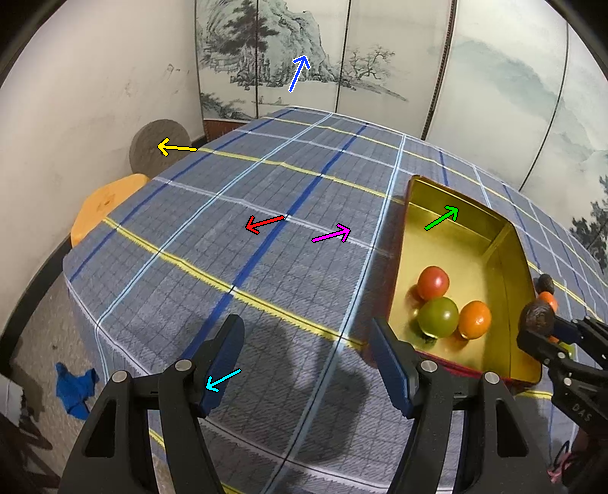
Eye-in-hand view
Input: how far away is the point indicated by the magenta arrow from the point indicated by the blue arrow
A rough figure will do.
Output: ~45 inches
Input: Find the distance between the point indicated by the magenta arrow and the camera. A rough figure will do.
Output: ~10 inches
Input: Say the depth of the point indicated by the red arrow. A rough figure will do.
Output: ~10 inches
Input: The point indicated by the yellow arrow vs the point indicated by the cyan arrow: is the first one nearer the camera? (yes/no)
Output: No
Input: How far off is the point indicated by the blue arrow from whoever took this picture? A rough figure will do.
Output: ~33 inches
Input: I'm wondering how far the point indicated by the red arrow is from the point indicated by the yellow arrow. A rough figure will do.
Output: ~55 inches
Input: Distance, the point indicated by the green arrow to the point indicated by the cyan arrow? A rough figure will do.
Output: ~13 inches
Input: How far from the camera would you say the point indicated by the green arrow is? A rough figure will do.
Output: ~11 inches
